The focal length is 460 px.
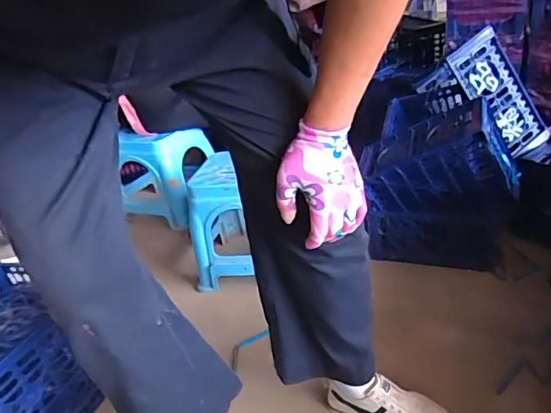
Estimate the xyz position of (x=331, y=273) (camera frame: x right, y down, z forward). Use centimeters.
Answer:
(8.2, 9.7, 66.0)

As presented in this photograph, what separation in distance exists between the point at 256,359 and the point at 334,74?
68.7cm

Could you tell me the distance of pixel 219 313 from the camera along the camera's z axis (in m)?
1.232

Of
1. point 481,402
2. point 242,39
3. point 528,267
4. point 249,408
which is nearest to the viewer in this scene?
point 242,39

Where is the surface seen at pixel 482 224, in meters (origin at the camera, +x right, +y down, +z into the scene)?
(0.521, 0.042, 1.098)

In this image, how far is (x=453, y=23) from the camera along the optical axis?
1513mm

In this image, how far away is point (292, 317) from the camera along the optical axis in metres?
0.747

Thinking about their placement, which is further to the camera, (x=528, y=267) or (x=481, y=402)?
(x=528, y=267)

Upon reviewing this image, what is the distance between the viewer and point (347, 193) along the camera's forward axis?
555 millimetres

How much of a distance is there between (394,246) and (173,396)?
776 millimetres

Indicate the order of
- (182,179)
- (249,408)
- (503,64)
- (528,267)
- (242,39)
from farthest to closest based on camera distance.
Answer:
(182,179), (503,64), (528,267), (249,408), (242,39)

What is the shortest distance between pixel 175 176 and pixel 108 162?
1.096m

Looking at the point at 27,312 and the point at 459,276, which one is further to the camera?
the point at 459,276

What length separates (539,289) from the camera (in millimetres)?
1017

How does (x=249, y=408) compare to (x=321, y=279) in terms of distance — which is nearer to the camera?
(x=321, y=279)

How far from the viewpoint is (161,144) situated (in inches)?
64.46

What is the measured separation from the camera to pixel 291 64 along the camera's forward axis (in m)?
0.578

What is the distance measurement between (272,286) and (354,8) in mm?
435

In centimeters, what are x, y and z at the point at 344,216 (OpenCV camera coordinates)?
(8.7, 1.3, 56.4)

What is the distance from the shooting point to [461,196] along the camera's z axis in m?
1.106

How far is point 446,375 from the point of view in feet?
2.818

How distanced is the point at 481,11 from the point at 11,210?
4.747 ft

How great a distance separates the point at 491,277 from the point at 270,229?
2.343ft
